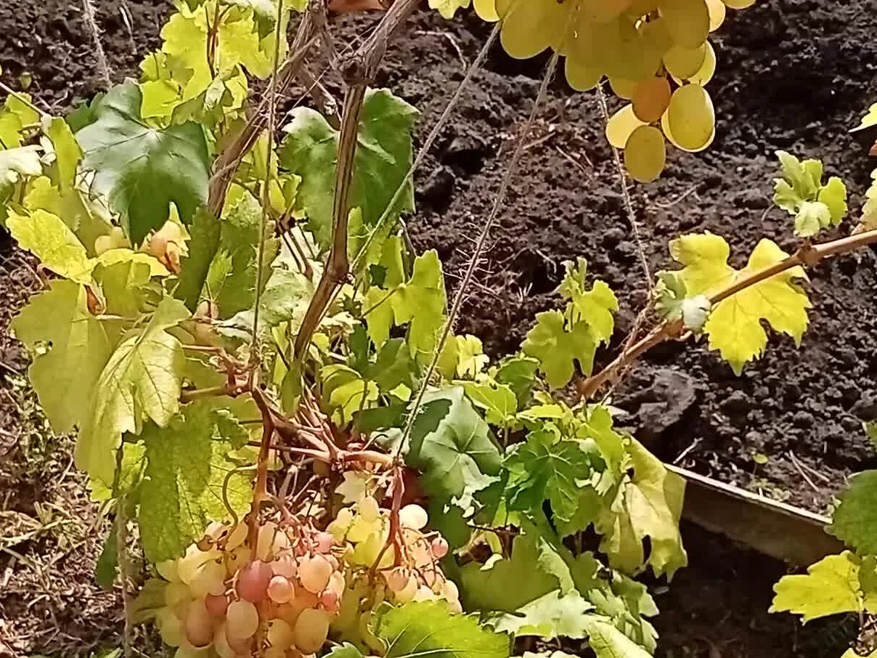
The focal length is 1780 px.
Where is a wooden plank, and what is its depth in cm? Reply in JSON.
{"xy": [757, 521], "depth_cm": 163.7}
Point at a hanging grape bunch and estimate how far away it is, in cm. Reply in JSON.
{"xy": [293, 603], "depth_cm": 116.8}
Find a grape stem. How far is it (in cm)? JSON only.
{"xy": [771, 271], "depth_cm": 145.8}
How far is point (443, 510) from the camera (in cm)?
134.4
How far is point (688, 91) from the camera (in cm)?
102.4
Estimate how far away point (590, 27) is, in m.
0.949
